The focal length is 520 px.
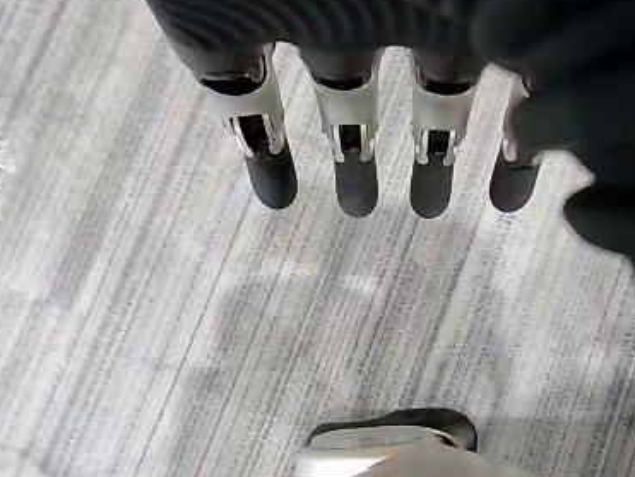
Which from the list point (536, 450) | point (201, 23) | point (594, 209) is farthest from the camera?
point (536, 450)

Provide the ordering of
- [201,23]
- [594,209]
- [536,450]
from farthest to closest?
[536,450] → [201,23] → [594,209]

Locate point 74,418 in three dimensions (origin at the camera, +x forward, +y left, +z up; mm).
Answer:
(536, 236, -178)

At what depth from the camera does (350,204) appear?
7.73 inches

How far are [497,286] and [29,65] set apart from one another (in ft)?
1.748

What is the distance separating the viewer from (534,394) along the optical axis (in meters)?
0.480

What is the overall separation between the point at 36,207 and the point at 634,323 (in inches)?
24.24

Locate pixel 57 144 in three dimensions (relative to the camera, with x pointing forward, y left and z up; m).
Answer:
(0.586, 0.259, 0.093)

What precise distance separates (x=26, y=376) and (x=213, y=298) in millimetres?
198

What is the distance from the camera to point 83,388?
540 millimetres

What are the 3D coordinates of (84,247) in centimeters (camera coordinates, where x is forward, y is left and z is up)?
(56.4, 23.0, -1.1)

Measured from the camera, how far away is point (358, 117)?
0.510 ft

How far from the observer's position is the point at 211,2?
8.2 cm

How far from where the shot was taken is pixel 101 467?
1.719 feet

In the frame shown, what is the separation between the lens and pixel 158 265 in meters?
0.551

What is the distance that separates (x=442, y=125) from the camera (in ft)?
0.490

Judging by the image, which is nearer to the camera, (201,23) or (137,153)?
(201,23)

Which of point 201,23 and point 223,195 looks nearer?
point 201,23

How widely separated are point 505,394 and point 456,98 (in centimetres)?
42.4

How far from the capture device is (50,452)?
0.533 m

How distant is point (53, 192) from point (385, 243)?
341 millimetres

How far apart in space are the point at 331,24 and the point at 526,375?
18.99 inches

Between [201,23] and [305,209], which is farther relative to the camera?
[305,209]
